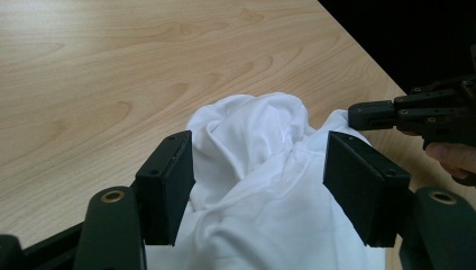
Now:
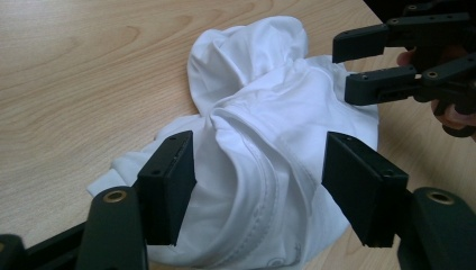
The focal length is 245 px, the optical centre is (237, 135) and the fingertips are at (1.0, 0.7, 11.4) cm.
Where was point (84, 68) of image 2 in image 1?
[69, 155]
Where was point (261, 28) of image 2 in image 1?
[258, 111]
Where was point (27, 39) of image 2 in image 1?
[10, 129]
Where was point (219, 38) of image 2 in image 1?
[214, 121]
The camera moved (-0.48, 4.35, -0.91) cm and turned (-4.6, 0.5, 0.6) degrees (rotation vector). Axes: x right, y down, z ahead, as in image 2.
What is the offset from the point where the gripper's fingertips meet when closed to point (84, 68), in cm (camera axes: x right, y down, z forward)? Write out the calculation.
In image 1: (69, 155)
Lens distortion: small
Corrected for the turn = (69, 155) rotated by (4.6, -0.5, -0.6) degrees = (67, 137)
Parallax in y = 137 - 68 = 69 px
Pixels from centre = 137 - 135 = 2 px
Depth = (focal length * move down - pixels from centre * move ahead) / parallax = (245 * 4.35 - 2 * (-0.91)) / 69 = (1065.75 - (-1.82)) / 69 = 1067.57 / 69 = 15.5 cm
Right of the camera = (x - centre x) * depth / focal length = (84 - 237) * 15.5 / 245 = -9.7 cm
Down from the camera = (y - centre y) * depth / focal length = (68 - 135) * 15.5 / 245 = -4.2 cm
From the fingertips = (right, down, depth) - fingertips = (-9.7, -4.2, 15.5) - (1.0, 0.7, 11.4) = (-10.7, -4.9, 4.1) cm
Is that point where the fingertips would close? no
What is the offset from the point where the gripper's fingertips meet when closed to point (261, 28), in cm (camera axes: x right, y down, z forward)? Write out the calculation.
In image 1: (258, 111)
Lens distortion: small
Corrected for the turn = (258, 111) rotated by (4.6, -0.5, -0.6) degrees = (256, 91)
Parallax in y = 91 - 28 = 63 px
Pixels from centre = 91 - 135 = -44 px
Depth = (focal length * move down - pixels from centre * move ahead) / parallax = (245 * 4.35 - (-44) * (-0.91)) / 63 = (1065.75 - 40.04) / 63 = 1025.71 / 63 = 16.3 cm
Right of the camera = (x - centre x) * depth / focal length = (261 - 237) * 16.3 / 245 = 1.6 cm
Down from the camera = (y - centre y) * depth / focal length = (28 - 135) * 16.3 / 245 = -7.1 cm
From the fingertips = (right, down, depth) - fingertips = (1.6, -7.1, 16.3) - (1.0, 0.7, 11.4) = (0.6, -7.8, 4.9) cm
Is that point where the fingertips would close? no
